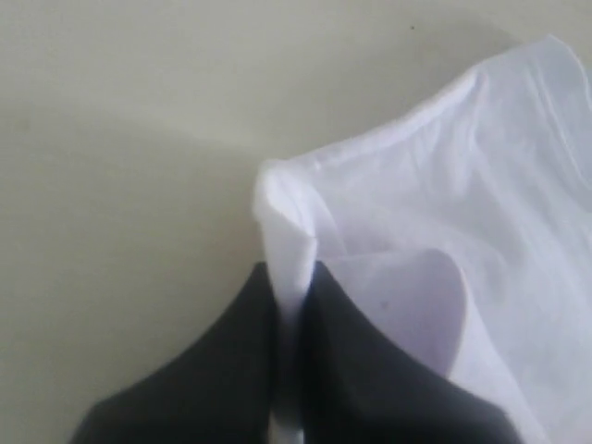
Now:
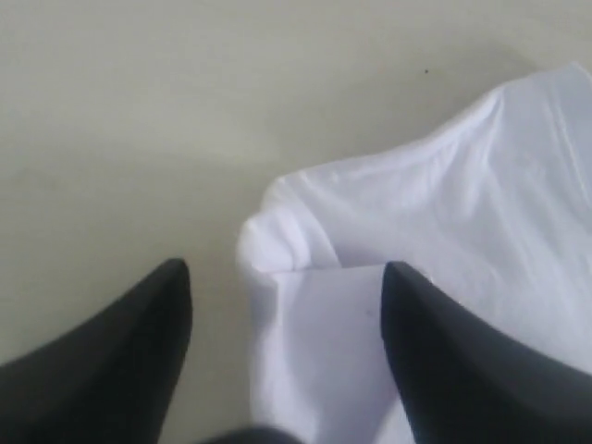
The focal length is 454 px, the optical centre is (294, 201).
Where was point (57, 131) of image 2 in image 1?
[37, 75]
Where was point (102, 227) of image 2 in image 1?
[83, 175]
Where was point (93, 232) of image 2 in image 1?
[74, 180]
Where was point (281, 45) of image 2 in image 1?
out of view
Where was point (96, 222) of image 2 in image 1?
[77, 170]
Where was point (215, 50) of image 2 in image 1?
[204, 0]
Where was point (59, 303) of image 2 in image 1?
[35, 254]
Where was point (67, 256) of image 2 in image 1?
[45, 204]
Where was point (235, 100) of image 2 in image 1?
[224, 51]
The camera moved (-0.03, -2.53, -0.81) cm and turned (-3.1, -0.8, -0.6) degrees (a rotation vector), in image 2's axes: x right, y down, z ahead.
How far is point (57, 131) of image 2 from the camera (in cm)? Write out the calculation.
Same point in image 1: (37, 75)
Lens distortion: small
With the camera's turn undone = (37, 75) rotated by (3.1, 0.8, 0.6) degrees = (43, 47)
Parallax in y = 47 - 131 = -84 px
Pixels from centre = 47 - 201 = -154 px
Depth = (focal length × move down - pixels from centre × move ahead) / parallax = (454 × (-2.53) - (-154) × (-0.81)) / (-84) = (-1148.62 - 124.74) / (-84) = -1273.36 / (-84) = 15.2 cm
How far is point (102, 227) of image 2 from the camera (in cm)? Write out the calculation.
Same point in image 1: (83, 175)
Lens distortion: small
With the camera's turn undone = (83, 175) rotated by (3.1, 0.8, 0.6) degrees = (90, 148)
Parallax in y = 148 - 227 = -79 px
Pixels from centre = 148 - 201 = -53 px
Depth = (focal length × move down - pixels from centre × move ahead) / parallax = (454 × (-2.53) - (-53) × (-0.81)) / (-79) = (-1148.62 - 42.93) / (-79) = -1191.55 / (-79) = 15.1 cm
